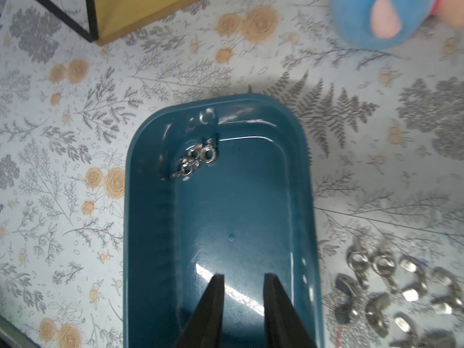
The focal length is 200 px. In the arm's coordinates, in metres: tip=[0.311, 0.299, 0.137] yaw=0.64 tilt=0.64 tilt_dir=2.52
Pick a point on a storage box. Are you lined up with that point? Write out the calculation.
Storage box: pixel (239, 210)
Going straight down, the gripper lands at: (268, 241)
Offset right in the image ≈ -0.032 m
Offset up in the image ≈ 0.030 m
Image right, in the arm's axes = (cos(yaw), sin(yaw)) = (cos(0.64), sin(0.64)) = (0.802, 0.597)
Image up, in the arm's axes = (-sin(yaw), cos(yaw)) = (-0.597, 0.802)
Move = offset right × image right + offset up × image up = -0.032 × (0.802, 0.597) + 0.030 × (-0.597, 0.802) = (-0.044, 0.005) m
Goal = tip + move = (0.311, 0.299) + (-0.044, 0.005) = (0.267, 0.304) m
Distance to move = √((-0.044)² + 0.005²) = 0.044 m
Lined up (within 0.02 m)? 0.044 ≥ 0.02, so no
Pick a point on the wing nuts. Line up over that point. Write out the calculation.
Wing nuts: pixel (196, 160)
Going straight down, the gripper lands at: (268, 241)
Offset right in the image ≈ -0.083 m
Offset up in the image ≈ 0.084 m
Image right, in the arm's axes = (cos(yaw), sin(yaw)) = (cos(0.64), sin(0.64)) = (0.802, 0.597)
Image up, in the arm's axes = (-sin(yaw), cos(yaw)) = (-0.597, 0.802)
Move = offset right × image right + offset up × image up = -0.083 × (0.802, 0.597) + 0.084 × (-0.597, 0.802) = (-0.117, 0.018) m
Goal = tip + move = (0.311, 0.299) + (-0.117, 0.018) = (0.194, 0.317) m
Distance to move = √((-0.117)² + 0.018²) = 0.118 m
Lined up to begin with (within 0.02 m)? 0.118 ≥ 0.02, so no
